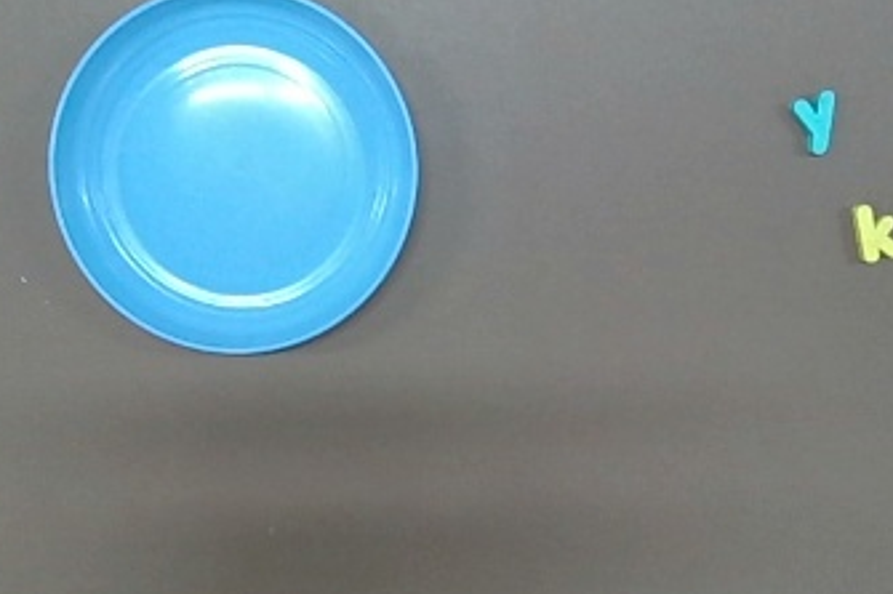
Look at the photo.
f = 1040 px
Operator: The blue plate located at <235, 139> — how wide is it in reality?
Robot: Roughly 19.8 centimeters.
